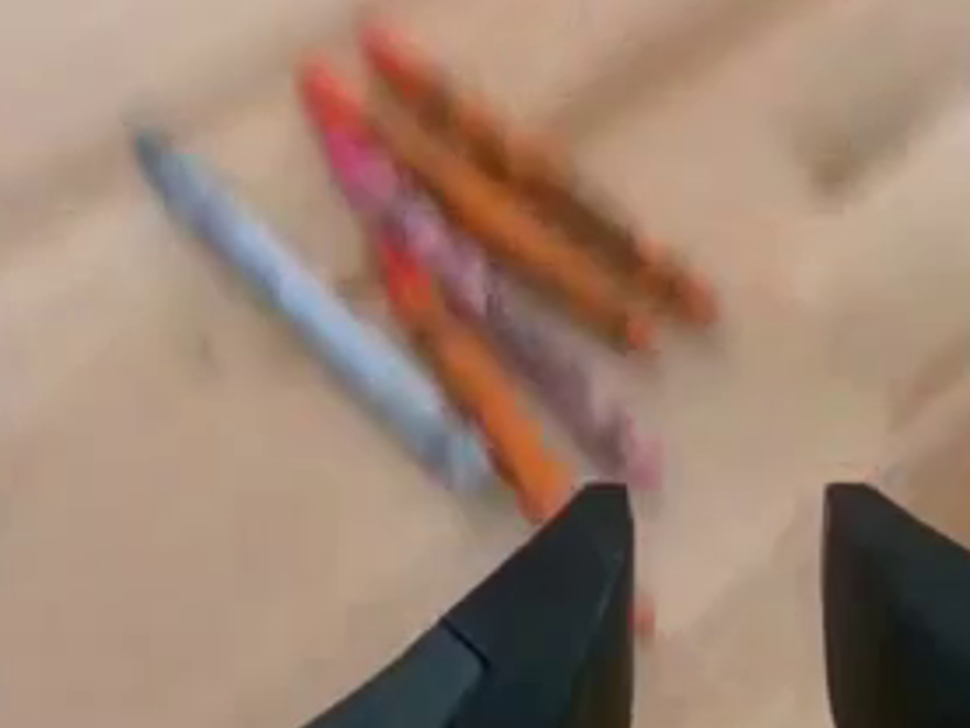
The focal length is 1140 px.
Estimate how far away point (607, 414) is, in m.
0.23
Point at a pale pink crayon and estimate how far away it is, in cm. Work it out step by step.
Location: (383, 194)
Endpoints: (320, 127), (656, 479)
Size in pixels = sqrt((656 - 320)**2 + (479 - 127)**2) = 487 px
Real size ~ 9.8 cm
Distance = focal length * real size / size in pixels = 1140 * 9.8 / 487 = 22.9 cm
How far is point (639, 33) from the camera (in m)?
0.26
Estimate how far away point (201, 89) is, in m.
0.22
